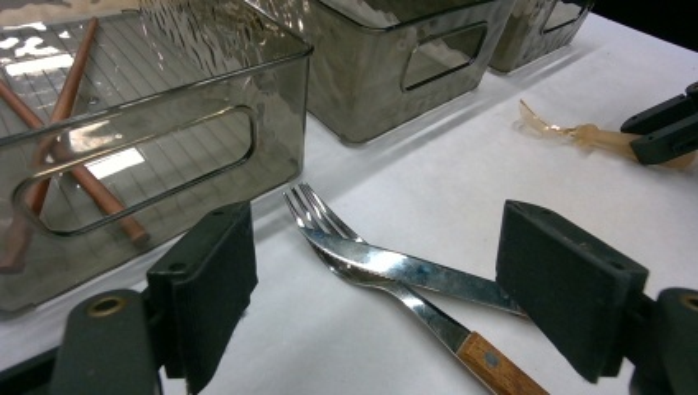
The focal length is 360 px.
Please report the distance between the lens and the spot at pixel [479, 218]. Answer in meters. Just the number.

0.204

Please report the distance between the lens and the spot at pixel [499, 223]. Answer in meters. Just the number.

0.204

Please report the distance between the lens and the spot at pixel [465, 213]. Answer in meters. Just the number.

0.206

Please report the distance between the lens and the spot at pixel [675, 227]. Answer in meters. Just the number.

0.219

